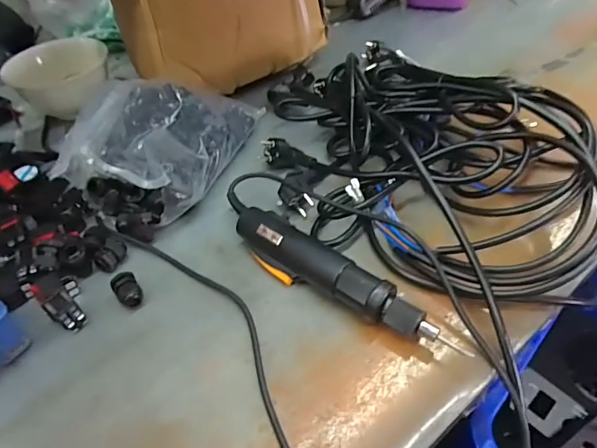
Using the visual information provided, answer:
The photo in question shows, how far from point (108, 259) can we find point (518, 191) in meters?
0.457

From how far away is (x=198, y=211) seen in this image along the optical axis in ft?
1.700

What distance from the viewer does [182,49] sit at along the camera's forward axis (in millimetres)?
586

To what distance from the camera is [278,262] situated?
1.398 feet

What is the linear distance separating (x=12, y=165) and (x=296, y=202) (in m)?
0.350

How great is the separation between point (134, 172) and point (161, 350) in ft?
0.602

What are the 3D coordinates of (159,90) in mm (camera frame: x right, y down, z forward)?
(-168, -160, 522)

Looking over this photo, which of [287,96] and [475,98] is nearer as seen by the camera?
[475,98]

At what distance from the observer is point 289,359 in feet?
1.269

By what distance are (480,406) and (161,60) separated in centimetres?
55.9

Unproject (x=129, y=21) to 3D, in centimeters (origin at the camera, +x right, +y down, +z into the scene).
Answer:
(-23.1, -27.7, 59.0)

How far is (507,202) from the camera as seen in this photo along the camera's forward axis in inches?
19.70

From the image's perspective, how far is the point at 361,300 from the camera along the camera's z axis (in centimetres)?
39.1

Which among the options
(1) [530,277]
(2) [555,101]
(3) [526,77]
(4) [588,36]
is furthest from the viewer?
(4) [588,36]

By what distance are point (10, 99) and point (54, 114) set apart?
9.0 cm

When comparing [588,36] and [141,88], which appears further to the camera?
[588,36]

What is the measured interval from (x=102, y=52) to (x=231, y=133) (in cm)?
28.3

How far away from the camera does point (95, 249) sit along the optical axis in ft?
1.445

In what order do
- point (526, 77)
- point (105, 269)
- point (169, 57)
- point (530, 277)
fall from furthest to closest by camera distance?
1. point (526, 77)
2. point (169, 57)
3. point (105, 269)
4. point (530, 277)

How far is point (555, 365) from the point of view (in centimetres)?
60.0

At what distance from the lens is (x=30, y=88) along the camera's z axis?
594 mm

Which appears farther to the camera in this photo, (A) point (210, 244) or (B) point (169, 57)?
(B) point (169, 57)

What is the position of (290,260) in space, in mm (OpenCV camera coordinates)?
(-8, 35, 421)
